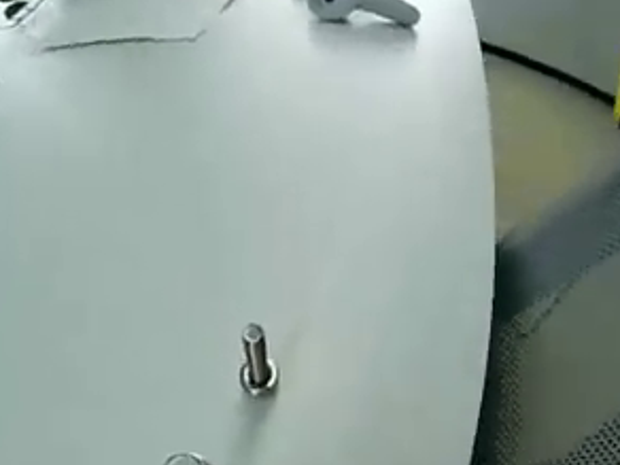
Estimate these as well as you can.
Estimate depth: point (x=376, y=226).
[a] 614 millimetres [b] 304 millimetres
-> [b]
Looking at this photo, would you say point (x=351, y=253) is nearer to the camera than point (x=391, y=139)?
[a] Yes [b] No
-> [a]
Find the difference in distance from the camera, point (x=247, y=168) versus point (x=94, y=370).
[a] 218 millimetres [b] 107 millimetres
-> [b]
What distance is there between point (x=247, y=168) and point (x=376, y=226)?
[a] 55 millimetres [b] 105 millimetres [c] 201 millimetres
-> [b]
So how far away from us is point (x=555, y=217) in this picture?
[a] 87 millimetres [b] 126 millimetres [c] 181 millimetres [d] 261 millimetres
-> [d]
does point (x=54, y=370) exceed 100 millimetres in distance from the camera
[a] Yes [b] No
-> [a]
